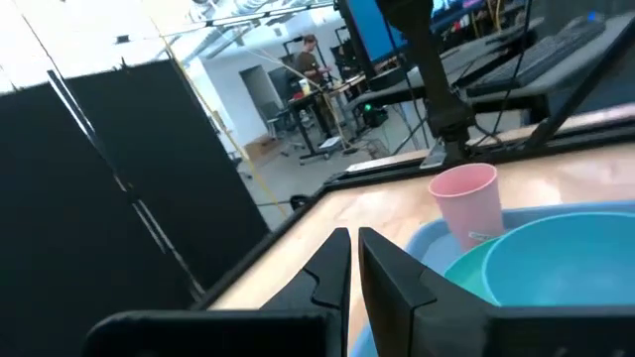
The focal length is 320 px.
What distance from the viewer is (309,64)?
5130 millimetres

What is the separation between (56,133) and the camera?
1827mm

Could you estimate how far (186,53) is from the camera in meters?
5.105

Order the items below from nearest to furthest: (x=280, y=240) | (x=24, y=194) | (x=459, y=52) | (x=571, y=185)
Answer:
(x=571, y=185) < (x=280, y=240) < (x=459, y=52) < (x=24, y=194)

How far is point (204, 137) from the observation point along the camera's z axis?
102.19 inches

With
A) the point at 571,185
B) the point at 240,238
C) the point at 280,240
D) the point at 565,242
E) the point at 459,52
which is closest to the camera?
the point at 565,242

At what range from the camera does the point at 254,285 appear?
0.619m

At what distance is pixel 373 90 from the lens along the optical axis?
1.356 metres

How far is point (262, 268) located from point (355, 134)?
4935 mm

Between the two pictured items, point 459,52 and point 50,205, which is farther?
point 50,205

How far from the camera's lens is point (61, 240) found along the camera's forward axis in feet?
5.767

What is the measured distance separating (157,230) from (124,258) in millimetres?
259

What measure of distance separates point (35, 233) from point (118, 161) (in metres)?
0.589

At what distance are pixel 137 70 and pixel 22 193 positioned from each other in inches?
42.06

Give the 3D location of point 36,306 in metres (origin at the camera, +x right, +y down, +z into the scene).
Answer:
(-1.457, 0.641, 1.633)

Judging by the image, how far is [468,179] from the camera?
429mm

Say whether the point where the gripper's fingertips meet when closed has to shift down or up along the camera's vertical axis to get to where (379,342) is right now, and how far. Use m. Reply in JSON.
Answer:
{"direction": "down", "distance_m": 0.023}

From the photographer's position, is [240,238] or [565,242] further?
[240,238]

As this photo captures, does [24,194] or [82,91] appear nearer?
[24,194]

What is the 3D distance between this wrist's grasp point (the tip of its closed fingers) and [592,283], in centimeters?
29.3

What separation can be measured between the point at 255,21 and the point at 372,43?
479.1 cm

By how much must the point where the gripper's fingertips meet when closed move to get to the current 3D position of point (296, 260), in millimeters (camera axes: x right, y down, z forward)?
(-58, 137, 529)

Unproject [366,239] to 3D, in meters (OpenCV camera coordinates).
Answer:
(0.014, 0.017, 0.096)

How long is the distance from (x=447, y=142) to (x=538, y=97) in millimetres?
291

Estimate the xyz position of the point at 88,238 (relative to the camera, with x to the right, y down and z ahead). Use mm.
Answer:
(-1355, 331, 1863)

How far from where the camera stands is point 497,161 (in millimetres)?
643

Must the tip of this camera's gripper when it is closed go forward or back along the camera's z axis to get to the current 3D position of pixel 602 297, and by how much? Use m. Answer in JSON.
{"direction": "forward", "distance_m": 0.160}
